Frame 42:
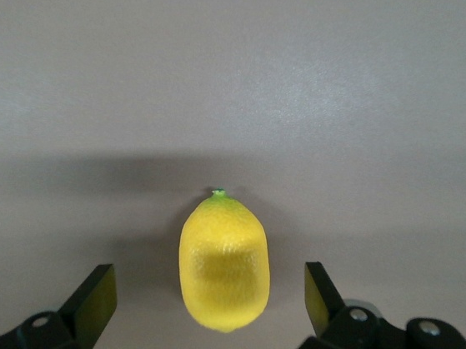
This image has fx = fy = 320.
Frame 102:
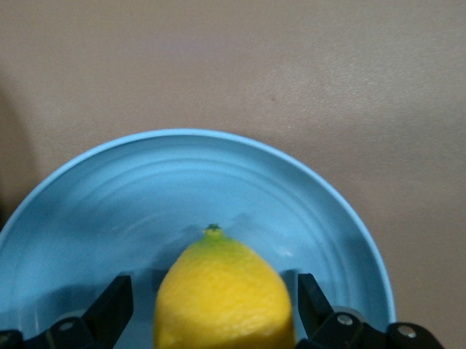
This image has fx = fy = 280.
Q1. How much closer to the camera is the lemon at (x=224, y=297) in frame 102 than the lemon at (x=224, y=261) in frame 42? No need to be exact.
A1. 83 mm

